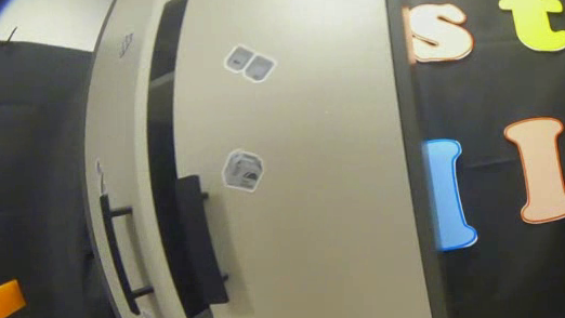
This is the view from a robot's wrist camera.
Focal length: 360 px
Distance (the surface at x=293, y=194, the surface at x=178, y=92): 18.7 centimetres.
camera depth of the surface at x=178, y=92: 37.4 centimetres.
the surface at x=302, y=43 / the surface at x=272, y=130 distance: 10.5 centimetres.
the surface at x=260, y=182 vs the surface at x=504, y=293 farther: The surface at x=504, y=293.
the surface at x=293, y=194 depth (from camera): 33.4 centimetres.
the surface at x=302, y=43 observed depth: 34.6 centimetres.
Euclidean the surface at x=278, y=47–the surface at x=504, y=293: 82.9 centimetres.
